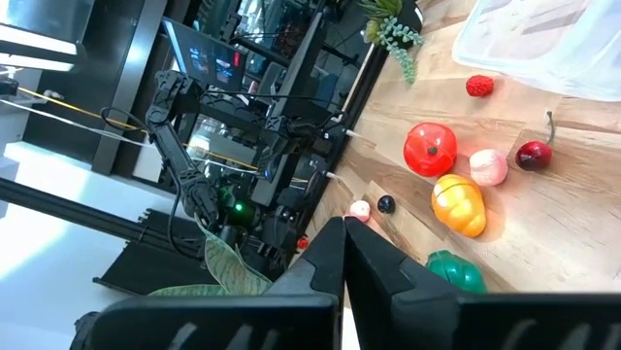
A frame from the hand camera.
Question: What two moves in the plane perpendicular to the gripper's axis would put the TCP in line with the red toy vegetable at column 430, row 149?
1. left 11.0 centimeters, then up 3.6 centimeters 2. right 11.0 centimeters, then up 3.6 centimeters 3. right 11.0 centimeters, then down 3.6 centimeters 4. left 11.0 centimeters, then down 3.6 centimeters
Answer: 3

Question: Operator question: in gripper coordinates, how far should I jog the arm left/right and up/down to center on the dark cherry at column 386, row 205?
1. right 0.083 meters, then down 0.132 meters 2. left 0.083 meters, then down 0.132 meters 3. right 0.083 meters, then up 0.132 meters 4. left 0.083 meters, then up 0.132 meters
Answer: 1

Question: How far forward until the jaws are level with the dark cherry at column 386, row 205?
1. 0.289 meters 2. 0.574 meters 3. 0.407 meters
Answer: 1

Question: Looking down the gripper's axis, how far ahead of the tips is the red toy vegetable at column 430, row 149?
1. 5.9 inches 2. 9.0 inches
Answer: 2

